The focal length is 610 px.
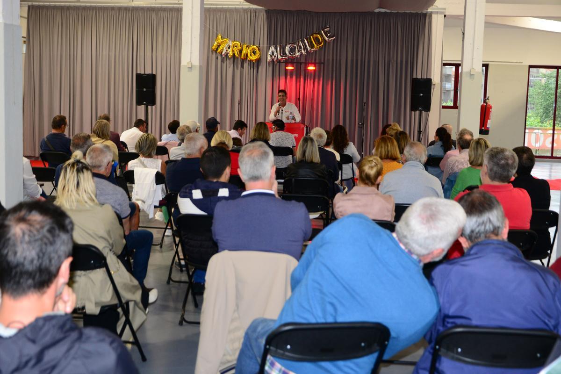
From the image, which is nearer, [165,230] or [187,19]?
[165,230]

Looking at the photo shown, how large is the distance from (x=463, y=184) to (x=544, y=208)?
733 millimetres

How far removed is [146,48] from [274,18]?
2.97 m

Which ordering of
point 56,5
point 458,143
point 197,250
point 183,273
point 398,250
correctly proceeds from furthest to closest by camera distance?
point 56,5 → point 458,143 → point 183,273 → point 197,250 → point 398,250

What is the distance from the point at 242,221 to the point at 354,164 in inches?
223

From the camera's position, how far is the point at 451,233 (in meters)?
2.15

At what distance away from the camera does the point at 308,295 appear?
211 centimetres

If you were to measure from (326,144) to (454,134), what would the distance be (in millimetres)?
5582

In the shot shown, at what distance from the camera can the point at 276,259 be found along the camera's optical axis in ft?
9.25

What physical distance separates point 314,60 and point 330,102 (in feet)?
3.23

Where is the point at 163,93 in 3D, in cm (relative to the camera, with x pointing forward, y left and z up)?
(1380, 263, 210)

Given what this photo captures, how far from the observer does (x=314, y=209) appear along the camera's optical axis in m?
4.89

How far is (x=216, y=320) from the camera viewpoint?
2836 millimetres

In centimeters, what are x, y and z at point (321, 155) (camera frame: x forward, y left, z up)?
(688, -46, 36)

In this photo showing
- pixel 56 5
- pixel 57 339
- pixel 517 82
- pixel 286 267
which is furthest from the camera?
pixel 517 82

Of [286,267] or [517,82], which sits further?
[517,82]

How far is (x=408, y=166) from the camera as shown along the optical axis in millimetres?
4836

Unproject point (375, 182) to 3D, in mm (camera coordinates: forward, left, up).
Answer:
(4328, -670, 31)

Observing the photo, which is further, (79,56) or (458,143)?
(79,56)

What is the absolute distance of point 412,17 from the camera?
13.2 m

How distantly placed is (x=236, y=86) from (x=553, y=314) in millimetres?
11986

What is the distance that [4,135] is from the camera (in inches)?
174

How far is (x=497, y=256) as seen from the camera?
217 cm
